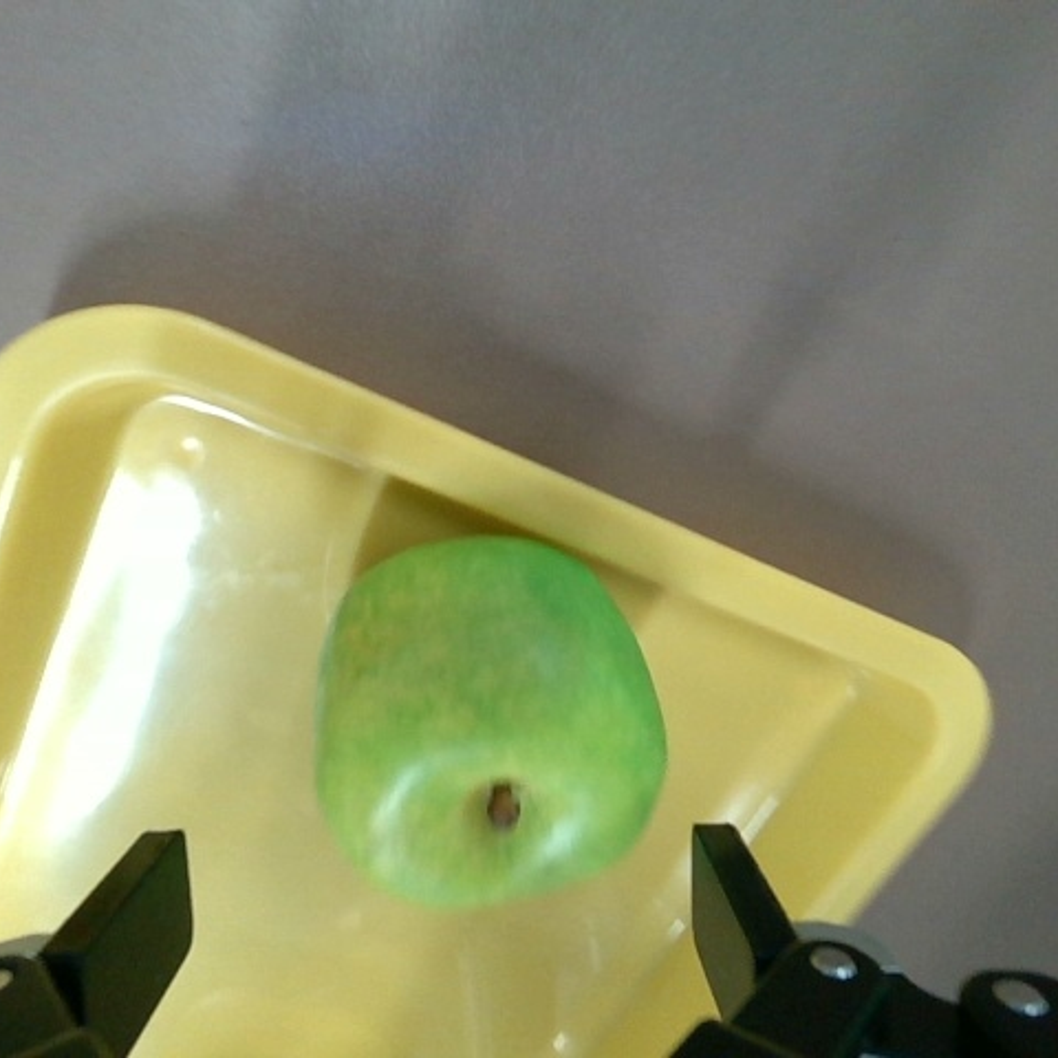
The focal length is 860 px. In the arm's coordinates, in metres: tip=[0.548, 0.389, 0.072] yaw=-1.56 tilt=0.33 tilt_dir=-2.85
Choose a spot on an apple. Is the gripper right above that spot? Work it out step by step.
Apple: pixel (490, 728)
Going straight down, the gripper lands at: (440, 809)
Error right in the picture ≈ 0.010 m
Error up in the picture ≈ 0.018 m
Picture right, in the arm's axes = (cos(yaw), sin(yaw)) = (cos(-1.56), sin(-1.56)) = (0.011, -1.000)
Picture up, in the arm's axes = (-sin(yaw), cos(yaw)) = (1.000, 0.011)
Move = error right × picture right + error up × picture up = 0.010 × (0.011, -1.000) + 0.018 × (1.000, 0.011) = (0.018, -0.010) m
Goal = tip + move = (0.548, 0.389) + (0.018, -0.010) = (0.566, 0.379) m
Distance to move = √(0.018² + (-0.010)²) = 0.021 m
Lined up (within 0.02 m)? 0.021 ≥ 0.02, so no
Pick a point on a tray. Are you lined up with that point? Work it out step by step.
Tray: pixel (168, 497)
Going straight down, the gripper lands at: (440, 809)
Error right in the picture ≈ -0.061 m
Error up in the picture ≈ 0.046 m
Picture right, in the arm's axes = (cos(yaw), sin(yaw)) = (cos(-1.56), sin(-1.56)) = (0.011, -1.000)
Picture up, in the arm's axes = (-sin(yaw), cos(yaw)) = (1.000, 0.011)
Move = error right × picture right + error up × picture up = -0.061 × (0.011, -1.000) + 0.046 × (1.000, 0.011) = (0.045, 0.062) m
Goal = tip + move = (0.548, 0.389) + (0.045, 0.062) = (0.593, 0.451) m
Distance to move = √(0.045² + 0.062²) = 0.077 m
Lined up (within 0.02 m)? 0.077 ≥ 0.02, so no
